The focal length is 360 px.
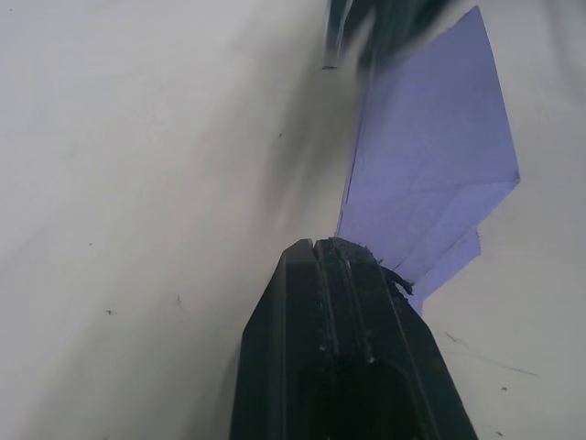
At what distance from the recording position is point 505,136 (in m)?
0.109

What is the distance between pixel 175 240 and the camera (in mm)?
106

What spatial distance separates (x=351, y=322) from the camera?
61 mm

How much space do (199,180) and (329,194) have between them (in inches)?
1.68

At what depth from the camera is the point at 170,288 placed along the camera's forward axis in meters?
0.097

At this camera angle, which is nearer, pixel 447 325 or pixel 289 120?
pixel 447 325

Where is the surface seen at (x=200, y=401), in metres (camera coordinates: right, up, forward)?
(-0.021, -0.041, 0.080)

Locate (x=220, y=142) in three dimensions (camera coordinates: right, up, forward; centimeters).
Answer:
(-2.6, 2.7, 12.7)

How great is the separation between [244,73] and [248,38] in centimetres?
2.3

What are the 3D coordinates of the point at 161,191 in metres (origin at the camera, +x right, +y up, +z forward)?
(-0.042, 0.009, 0.116)

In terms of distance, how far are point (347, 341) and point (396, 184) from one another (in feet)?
0.204

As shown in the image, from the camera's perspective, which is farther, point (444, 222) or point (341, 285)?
point (444, 222)

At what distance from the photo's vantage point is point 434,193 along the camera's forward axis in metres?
0.102

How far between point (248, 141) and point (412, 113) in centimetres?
5.7

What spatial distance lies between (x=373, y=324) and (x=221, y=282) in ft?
0.162

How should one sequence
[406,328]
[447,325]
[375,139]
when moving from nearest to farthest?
[406,328] < [447,325] < [375,139]

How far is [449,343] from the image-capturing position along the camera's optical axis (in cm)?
8.5

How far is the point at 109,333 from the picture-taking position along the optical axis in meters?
0.091

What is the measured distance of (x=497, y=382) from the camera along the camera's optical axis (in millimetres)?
82

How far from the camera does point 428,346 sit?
6.1 cm

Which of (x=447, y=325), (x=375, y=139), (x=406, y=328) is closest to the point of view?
(x=406, y=328)
